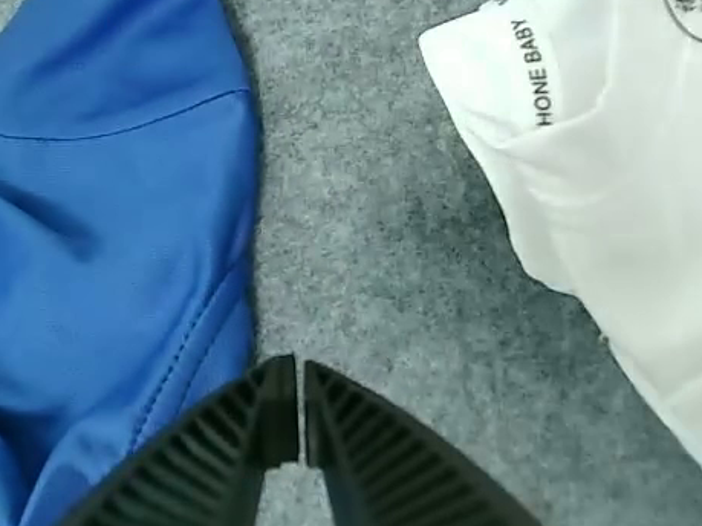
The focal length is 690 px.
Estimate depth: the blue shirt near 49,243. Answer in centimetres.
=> 19.6 cm
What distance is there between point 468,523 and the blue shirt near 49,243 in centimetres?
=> 15.2 cm
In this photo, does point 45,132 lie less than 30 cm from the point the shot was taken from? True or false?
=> true
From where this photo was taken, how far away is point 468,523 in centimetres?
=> 8.9 cm
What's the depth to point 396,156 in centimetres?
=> 19.7 cm
